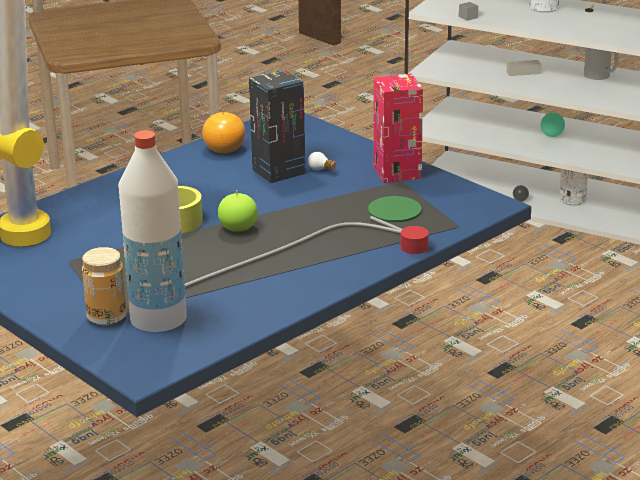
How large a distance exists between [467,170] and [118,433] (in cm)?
145.4

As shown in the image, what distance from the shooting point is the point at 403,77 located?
2753 mm

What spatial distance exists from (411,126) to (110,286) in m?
0.700

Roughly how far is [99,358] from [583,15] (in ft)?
6.481

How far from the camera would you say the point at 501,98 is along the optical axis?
4654 mm

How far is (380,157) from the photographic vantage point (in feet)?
9.114

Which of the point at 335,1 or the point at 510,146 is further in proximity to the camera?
the point at 335,1

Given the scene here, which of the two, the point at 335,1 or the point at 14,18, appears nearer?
the point at 14,18

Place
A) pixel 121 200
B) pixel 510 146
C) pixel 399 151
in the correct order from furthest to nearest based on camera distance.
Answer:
pixel 510 146 → pixel 399 151 → pixel 121 200

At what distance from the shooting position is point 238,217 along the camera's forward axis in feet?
8.462

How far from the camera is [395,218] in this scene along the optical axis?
264.3 cm

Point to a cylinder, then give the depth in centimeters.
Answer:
[414,240], 252.7 centimeters

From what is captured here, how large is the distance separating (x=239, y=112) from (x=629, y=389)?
5.800 ft

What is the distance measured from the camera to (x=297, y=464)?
3027 mm

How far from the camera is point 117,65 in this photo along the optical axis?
3.758 metres

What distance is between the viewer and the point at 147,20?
3.974m

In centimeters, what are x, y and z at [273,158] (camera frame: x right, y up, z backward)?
(-8.5, 14.8, -276.5)

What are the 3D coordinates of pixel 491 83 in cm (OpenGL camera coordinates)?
(43.6, 39.7, -385.9)
